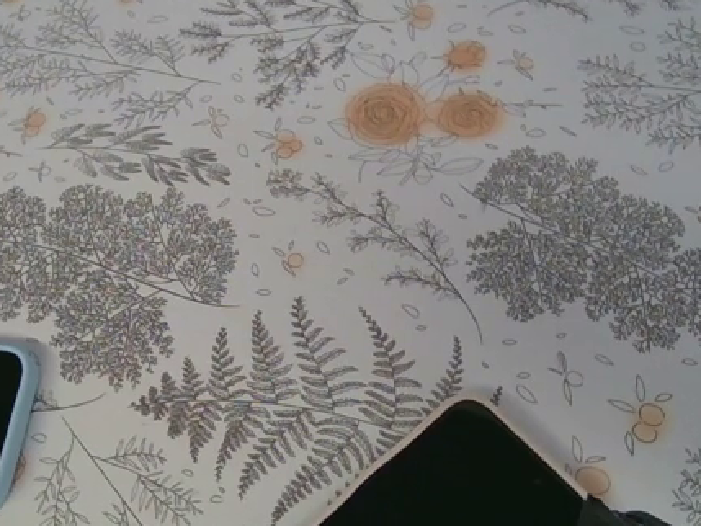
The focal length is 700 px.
depth at the spot at (352, 414): 29.7 centimeters
camera depth of the spot at (242, 18): 40.3 centimeters
3D dist the spot at (352, 414) to the spot at (4, 265): 18.9 centimeters
the spot at (422, 93) depth estimate: 37.4 centimeters
more distant of the spot at (4, 265) / the spot at (605, 36): The spot at (605, 36)
depth reading for the spot at (293, 435): 29.3 centimeters
lens-to-spot at (142, 494) distance: 28.1 centimeters
